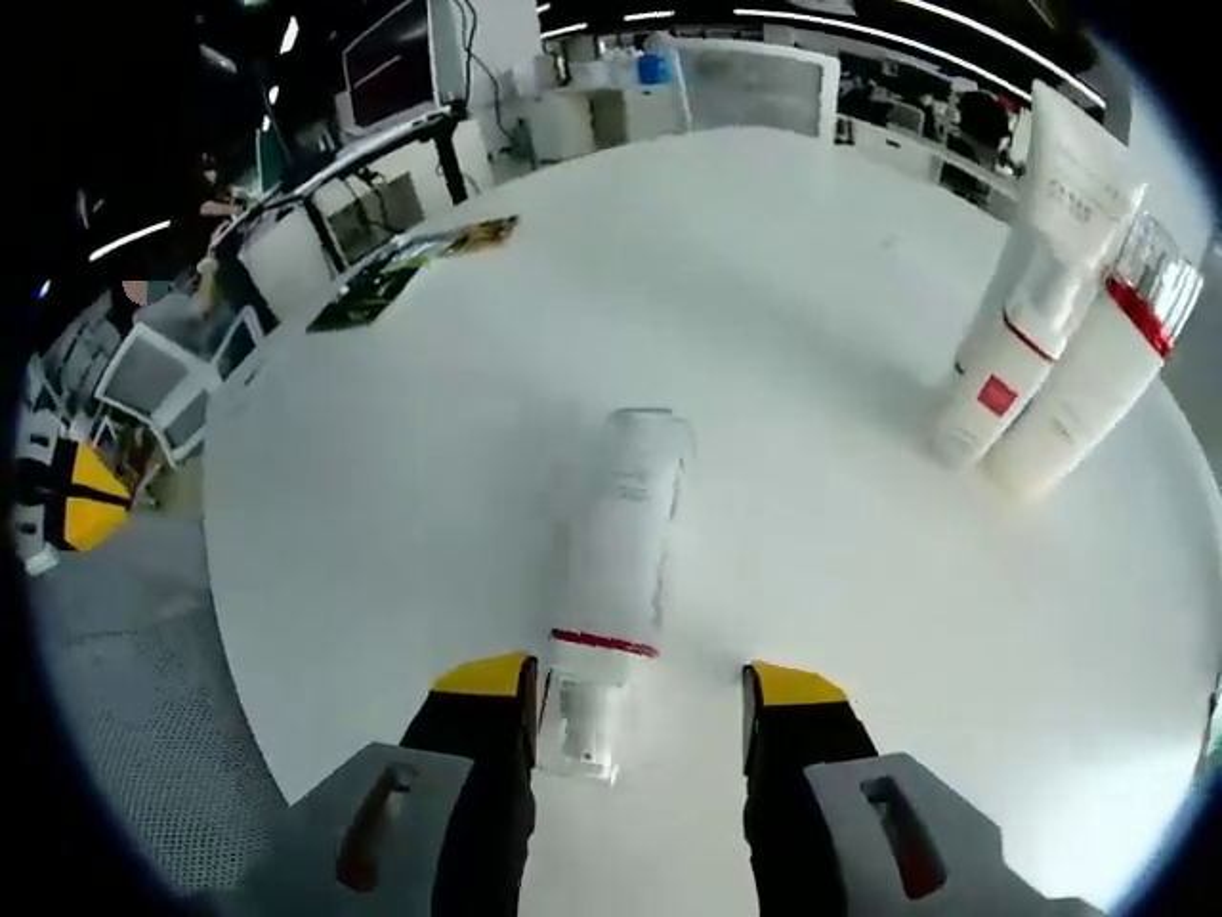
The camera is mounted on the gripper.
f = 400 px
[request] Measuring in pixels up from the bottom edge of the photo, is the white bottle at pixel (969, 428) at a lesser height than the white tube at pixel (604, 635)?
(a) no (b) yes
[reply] (a) no
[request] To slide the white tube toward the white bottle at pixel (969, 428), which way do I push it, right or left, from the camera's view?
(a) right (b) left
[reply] (a) right
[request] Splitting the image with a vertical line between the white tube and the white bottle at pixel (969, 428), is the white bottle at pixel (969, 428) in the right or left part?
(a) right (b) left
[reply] (a) right
